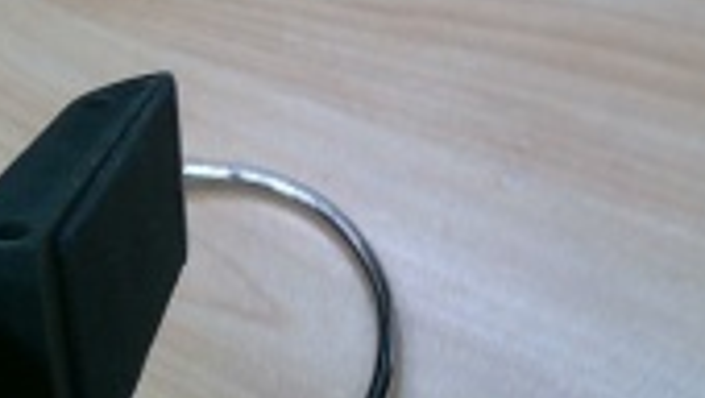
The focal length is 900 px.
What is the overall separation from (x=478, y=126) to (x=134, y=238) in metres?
0.12

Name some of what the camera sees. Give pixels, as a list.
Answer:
- metal ring [354, 333]

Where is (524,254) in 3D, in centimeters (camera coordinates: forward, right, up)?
(17.1, 3.3, -1.0)

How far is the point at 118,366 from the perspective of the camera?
0.268 feet

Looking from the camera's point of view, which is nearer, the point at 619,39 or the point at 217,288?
the point at 217,288

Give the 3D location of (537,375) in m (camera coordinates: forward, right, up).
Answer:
(0.156, 0.032, -0.030)

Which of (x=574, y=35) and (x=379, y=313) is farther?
(x=574, y=35)

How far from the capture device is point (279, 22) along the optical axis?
219 millimetres

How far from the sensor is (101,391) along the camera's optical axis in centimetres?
7.7

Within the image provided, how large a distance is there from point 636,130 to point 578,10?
39mm

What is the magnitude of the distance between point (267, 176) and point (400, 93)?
0.04 metres

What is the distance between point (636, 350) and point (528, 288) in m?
0.02

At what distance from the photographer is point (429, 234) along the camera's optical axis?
177mm

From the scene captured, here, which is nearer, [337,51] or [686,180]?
[686,180]

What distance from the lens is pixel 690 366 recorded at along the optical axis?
6.04 inches

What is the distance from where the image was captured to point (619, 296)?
0.16 meters

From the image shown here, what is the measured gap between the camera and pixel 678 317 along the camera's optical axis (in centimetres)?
15.9

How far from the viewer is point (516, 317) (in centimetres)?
16.4
